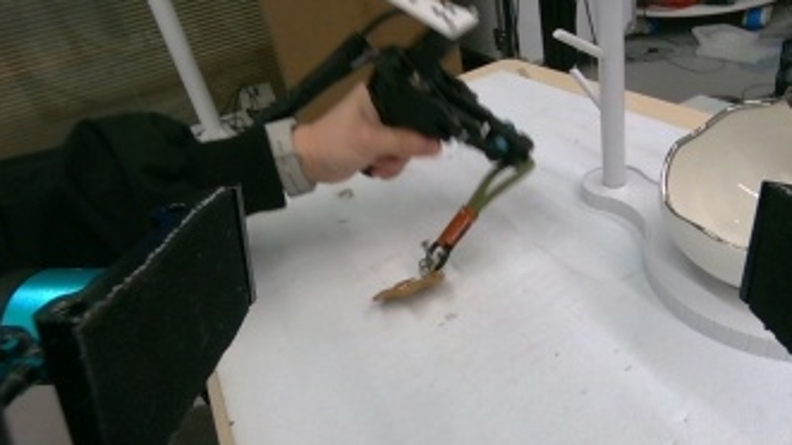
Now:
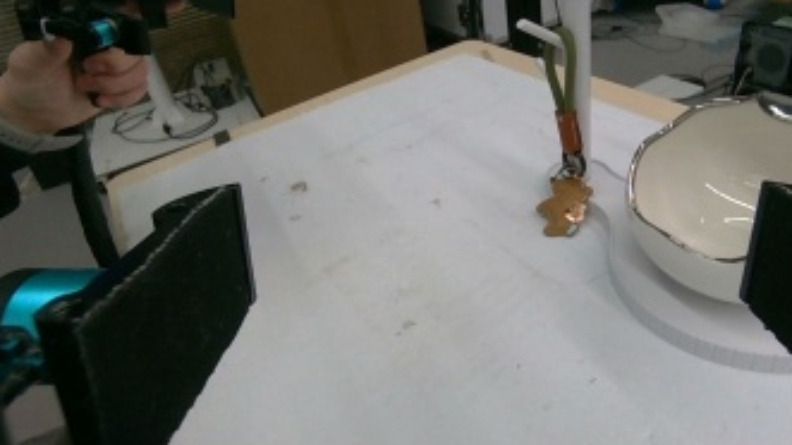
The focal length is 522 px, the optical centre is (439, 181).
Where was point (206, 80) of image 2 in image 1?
[252, 103]
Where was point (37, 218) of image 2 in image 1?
hidden
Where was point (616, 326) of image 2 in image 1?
[651, 319]
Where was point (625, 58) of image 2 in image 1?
[662, 79]
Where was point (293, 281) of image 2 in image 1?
[341, 277]
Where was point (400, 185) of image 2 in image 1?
[441, 191]
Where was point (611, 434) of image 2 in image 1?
[647, 416]
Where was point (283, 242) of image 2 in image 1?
[331, 243]
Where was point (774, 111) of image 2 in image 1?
out of view
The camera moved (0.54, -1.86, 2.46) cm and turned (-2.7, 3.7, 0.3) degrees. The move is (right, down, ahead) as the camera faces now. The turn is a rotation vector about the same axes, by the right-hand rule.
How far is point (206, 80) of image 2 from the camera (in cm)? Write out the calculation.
Same point in image 1: (252, 103)
Lens distortion: small
Corrected for the turn = (252, 103) rotated by (2.7, -3.7, -0.3) degrees = (211, 76)
Shift in x = 211 - 206 = 5 px, too small to triangulate
Depth by eye ≈ 219.6 cm
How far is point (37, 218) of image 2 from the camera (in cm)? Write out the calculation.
Same point in image 1: hidden, so can't triangulate
Depth by eye ≈ 192.2 cm
